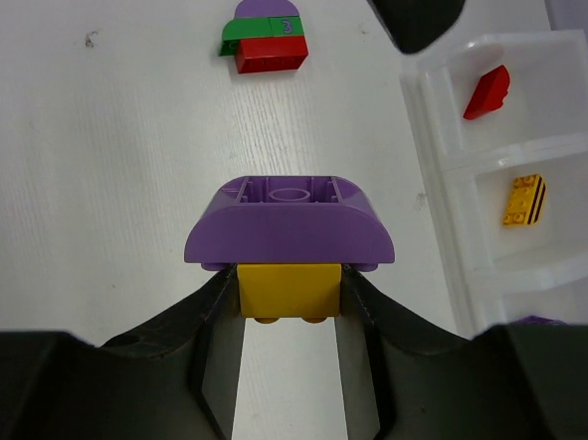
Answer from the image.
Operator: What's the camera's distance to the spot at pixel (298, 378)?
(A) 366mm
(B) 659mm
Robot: A
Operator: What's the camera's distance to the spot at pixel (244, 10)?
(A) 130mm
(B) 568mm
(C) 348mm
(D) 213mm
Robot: C
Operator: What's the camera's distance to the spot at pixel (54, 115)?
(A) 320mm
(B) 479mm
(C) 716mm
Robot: A
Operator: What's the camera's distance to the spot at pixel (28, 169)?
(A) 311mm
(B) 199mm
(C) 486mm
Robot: A
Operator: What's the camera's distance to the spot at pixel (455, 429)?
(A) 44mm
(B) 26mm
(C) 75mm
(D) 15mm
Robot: A
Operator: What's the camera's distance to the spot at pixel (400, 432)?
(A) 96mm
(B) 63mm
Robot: B
